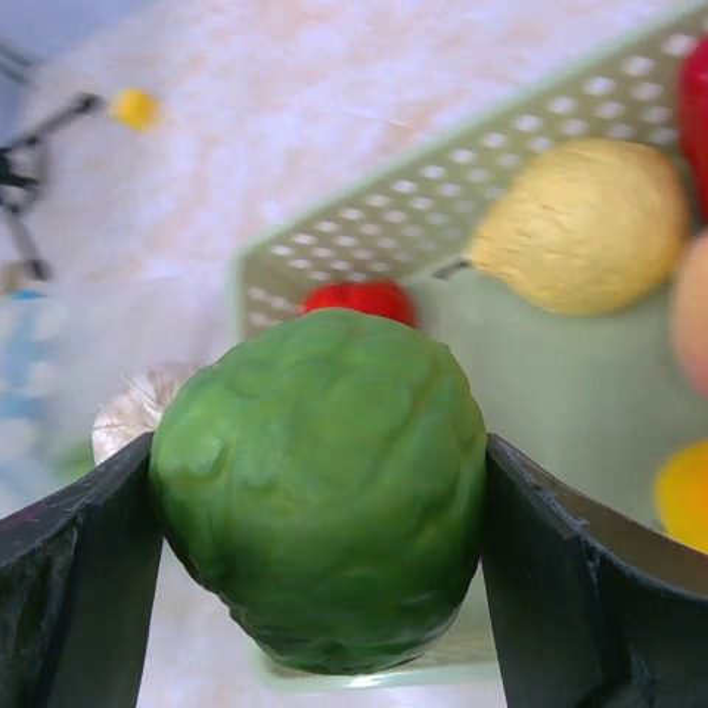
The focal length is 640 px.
Is the green fruit seen at (317,443) at a smaller or larger distance from the camera than the basket seen at (587,397)? Say closer or farther.
Answer: closer
Across the image, toward the basket seen at (587,397), which way does the green fruit seen at (317,443) need to go? Left or right?
Answer: right
If the gripper fingers can only open to 20 centimeters, is the green fruit seen at (317,443) narrow enough to fit between them? Yes or no?
Answer: yes
